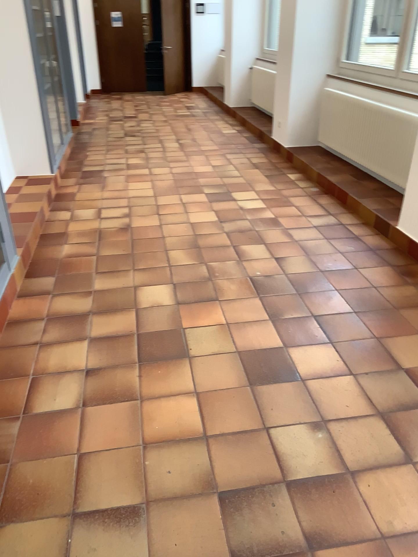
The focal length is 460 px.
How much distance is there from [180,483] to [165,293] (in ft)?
4.45

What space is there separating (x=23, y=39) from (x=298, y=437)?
13.2ft

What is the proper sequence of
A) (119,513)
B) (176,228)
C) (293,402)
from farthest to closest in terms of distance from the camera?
1. (176,228)
2. (293,402)
3. (119,513)

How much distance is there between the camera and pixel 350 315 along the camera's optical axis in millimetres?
2637

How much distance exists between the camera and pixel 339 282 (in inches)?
117

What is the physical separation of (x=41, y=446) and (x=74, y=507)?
1.05 feet

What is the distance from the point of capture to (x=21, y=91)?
4.18 meters

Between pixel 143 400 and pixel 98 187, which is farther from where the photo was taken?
pixel 98 187

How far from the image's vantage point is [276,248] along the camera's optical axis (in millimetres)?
3438

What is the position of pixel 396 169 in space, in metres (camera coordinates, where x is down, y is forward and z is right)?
(-0.91, 4.09, 1.67)

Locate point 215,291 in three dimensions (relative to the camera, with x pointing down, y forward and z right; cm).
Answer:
(12, 287, 5)

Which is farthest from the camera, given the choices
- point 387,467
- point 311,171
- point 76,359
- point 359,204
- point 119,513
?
point 311,171

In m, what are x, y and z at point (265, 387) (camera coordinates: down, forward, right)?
(0.53, 2.11, 0.26)

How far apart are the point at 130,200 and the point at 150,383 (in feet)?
8.52

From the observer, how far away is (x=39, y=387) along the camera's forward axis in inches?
83.0

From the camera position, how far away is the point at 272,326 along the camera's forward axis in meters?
2.55

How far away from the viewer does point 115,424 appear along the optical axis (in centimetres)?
191

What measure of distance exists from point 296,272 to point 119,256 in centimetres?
125

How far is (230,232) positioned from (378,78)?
2.35 meters

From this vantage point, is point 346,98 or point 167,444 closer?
point 167,444

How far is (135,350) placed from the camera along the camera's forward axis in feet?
7.75

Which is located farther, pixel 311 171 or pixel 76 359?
pixel 311 171

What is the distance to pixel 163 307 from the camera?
2721 mm
